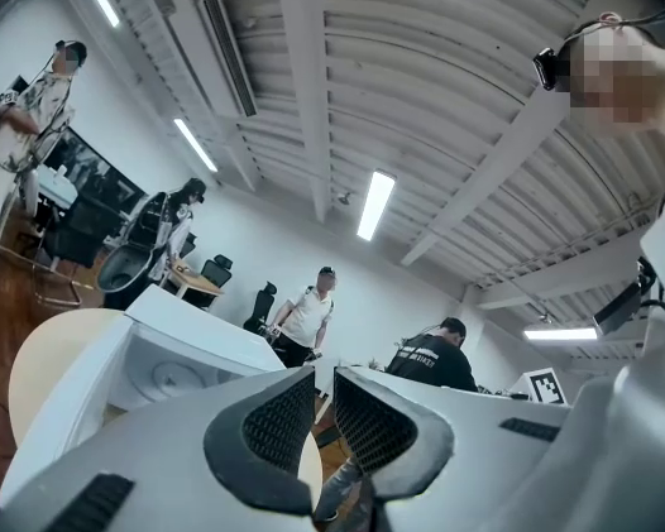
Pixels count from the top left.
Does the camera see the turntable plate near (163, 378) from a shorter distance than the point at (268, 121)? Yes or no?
Yes

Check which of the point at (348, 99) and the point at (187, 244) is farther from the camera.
The point at (187, 244)

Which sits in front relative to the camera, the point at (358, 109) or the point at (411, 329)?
The point at (358, 109)

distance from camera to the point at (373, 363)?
8.8 ft

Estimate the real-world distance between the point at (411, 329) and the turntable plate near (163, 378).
10.9 ft

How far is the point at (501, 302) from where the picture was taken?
7.9 ft

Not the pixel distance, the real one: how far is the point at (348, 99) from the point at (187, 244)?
10.9 ft

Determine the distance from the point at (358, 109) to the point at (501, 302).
10.7 ft

